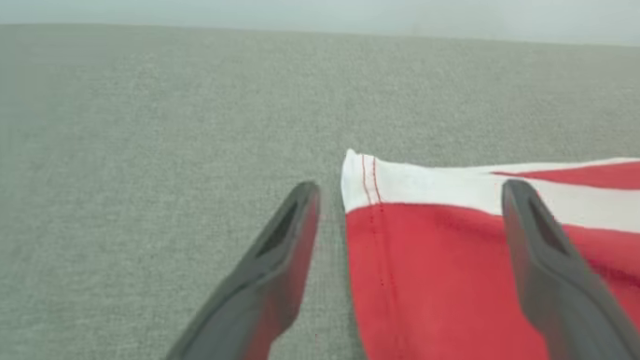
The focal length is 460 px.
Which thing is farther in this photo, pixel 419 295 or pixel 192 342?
pixel 419 295

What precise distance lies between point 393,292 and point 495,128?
153 millimetres

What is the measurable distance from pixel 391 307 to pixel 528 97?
0.22m

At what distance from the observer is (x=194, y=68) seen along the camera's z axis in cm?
33.9

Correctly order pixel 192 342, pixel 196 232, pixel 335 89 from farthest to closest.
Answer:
pixel 335 89 > pixel 196 232 > pixel 192 342

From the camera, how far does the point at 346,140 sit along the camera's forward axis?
0.28m

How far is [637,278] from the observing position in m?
0.19

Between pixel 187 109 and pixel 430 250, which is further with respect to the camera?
pixel 187 109

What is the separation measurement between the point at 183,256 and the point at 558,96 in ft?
0.94

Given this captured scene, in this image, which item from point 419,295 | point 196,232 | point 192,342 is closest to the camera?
point 192,342

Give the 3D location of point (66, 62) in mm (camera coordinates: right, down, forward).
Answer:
(-173, -81, 343)

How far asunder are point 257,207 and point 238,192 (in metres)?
0.01

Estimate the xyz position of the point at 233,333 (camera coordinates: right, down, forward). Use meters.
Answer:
(-0.014, 0.025, 0.076)

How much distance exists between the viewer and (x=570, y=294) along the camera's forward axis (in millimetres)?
72

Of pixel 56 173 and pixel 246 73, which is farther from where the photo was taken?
pixel 246 73

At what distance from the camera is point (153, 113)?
0.30 metres

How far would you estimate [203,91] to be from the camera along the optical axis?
1.042 feet

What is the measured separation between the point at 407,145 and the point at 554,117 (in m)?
0.12

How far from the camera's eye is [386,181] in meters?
0.24

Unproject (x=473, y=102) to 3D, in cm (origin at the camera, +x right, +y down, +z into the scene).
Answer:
(11.1, -5.7, 31.6)

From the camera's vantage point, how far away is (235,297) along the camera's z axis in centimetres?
8.2

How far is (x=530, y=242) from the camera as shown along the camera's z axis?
0.09m

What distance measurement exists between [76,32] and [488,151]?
324mm
